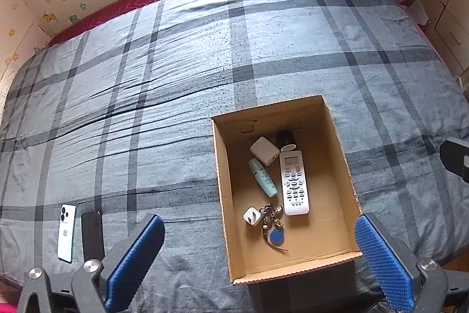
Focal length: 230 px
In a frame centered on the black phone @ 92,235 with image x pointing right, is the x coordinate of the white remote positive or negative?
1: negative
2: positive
2
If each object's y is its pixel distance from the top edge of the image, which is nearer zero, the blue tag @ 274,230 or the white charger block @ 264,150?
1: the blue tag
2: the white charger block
2
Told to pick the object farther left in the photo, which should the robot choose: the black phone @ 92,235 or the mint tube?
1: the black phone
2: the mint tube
1
